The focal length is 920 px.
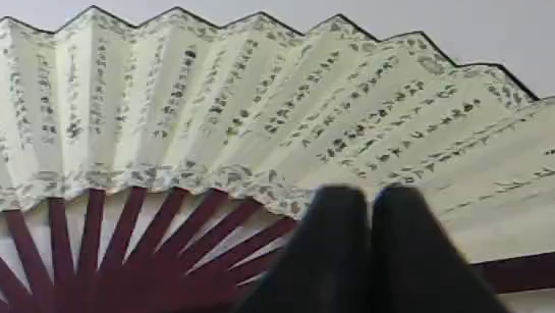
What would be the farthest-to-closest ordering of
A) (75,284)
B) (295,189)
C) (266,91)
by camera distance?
(266,91), (295,189), (75,284)

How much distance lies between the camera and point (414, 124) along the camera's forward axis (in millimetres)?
513

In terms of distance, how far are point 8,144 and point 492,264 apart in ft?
0.850

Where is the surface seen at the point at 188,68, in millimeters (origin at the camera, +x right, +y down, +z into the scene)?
(-54, -53, 570)

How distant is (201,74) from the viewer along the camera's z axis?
565 millimetres

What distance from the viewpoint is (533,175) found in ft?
1.552

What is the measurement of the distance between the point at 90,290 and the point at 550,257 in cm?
19.8

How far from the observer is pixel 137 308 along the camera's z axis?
391 mm

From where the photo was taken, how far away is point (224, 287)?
0.400 meters

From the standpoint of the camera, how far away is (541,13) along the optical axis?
63.1 centimetres

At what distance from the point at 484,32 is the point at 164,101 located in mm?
219

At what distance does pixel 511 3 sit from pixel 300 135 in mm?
227

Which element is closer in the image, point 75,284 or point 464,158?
point 75,284

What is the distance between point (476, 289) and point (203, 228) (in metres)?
0.357

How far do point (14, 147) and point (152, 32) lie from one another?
0.140 meters

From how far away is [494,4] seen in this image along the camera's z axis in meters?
0.645

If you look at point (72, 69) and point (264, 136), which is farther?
point (72, 69)

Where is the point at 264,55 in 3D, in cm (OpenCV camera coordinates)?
(-0.9, -6.3, 58.2)

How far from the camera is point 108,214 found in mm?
456

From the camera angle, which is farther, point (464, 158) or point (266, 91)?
point (266, 91)

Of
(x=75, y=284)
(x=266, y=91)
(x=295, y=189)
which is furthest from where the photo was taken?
(x=266, y=91)

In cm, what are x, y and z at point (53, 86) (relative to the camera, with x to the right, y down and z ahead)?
(-13.0, -4.2, 55.7)

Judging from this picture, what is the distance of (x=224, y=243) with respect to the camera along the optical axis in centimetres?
43.1
